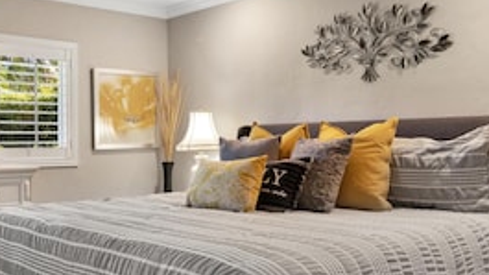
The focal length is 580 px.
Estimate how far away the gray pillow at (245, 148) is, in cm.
355.8
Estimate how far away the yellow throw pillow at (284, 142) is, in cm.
367.8
